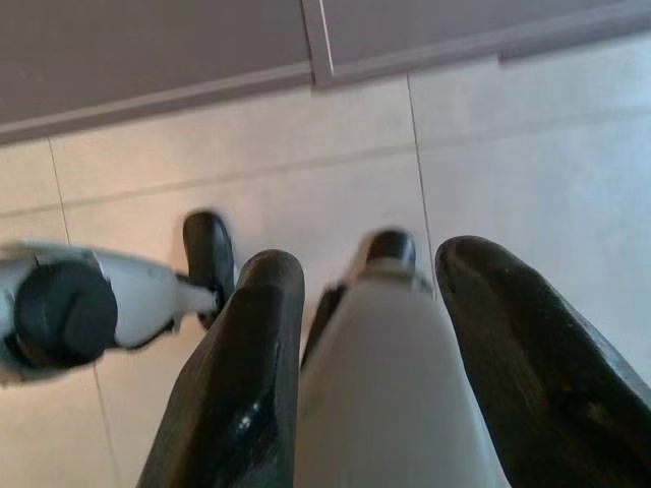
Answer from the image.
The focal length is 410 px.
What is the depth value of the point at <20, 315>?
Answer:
roughly 25.7 cm
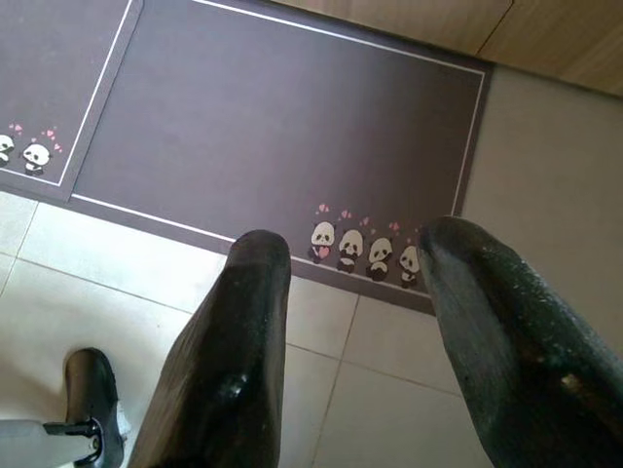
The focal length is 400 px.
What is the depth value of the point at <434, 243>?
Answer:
roughly 9.2 cm
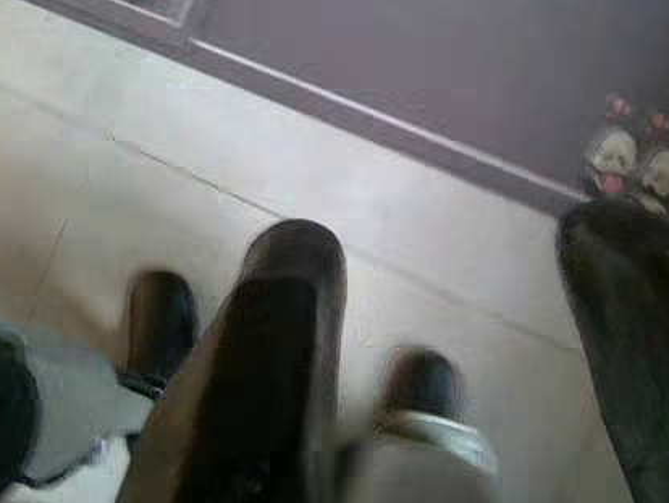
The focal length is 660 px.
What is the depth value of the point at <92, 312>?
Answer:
roughly 68.9 cm
